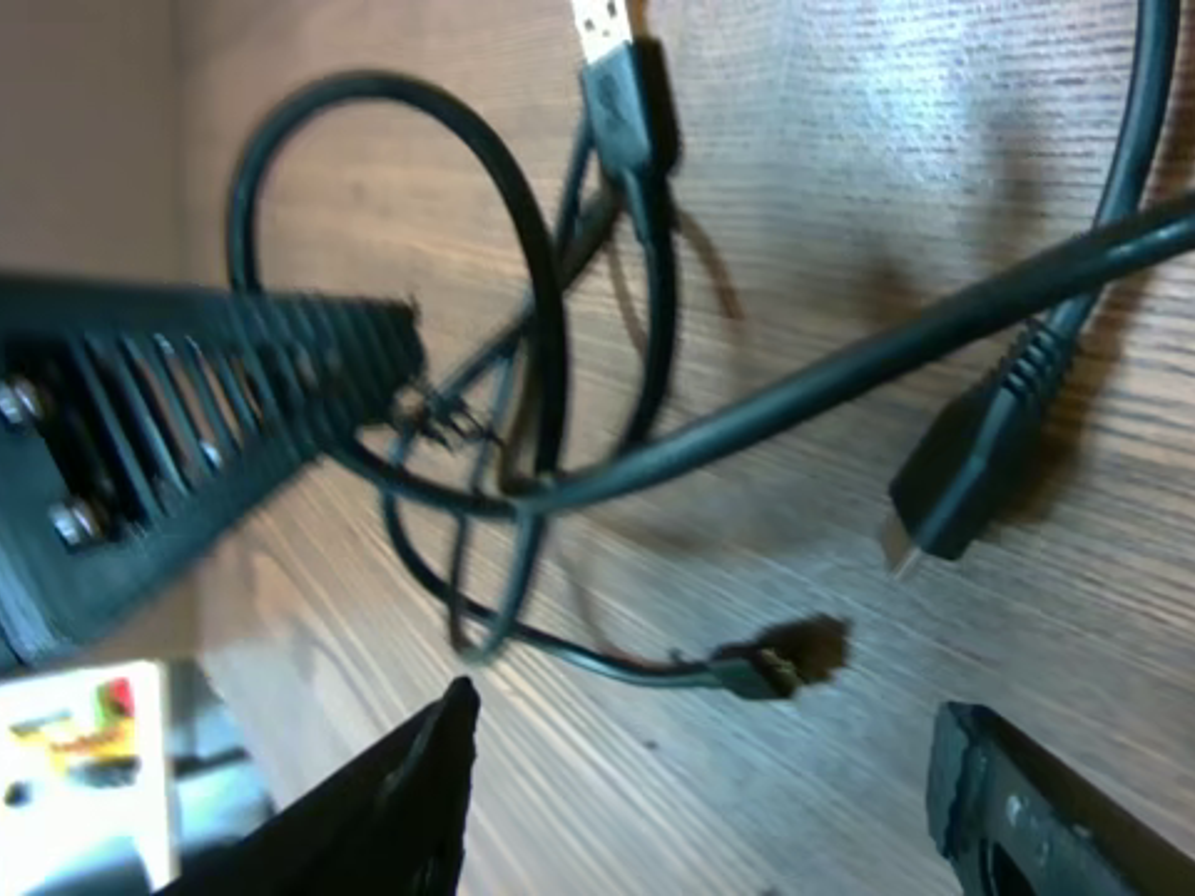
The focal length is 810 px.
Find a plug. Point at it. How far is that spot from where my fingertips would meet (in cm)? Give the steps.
Where the fingertips would meet: pixel (712, 742), depth ≈ 9.5 cm
Plug: pixel (962, 476), depth ≈ 13.8 cm
Forward = object depth − fingertip depth = 13.8 − 9.5 = 4.3 cm
Right of the fingertips ≈ 4.3 cm
Down from the fingertips ≈ -3.0 cm
Straight-line distance = √(forward² + right² + down²) = √(4.3² + 4.3² + (-3.0)²) = 6.8 cm
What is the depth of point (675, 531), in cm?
21.8
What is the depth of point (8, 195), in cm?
56.8
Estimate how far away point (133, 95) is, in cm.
60.6
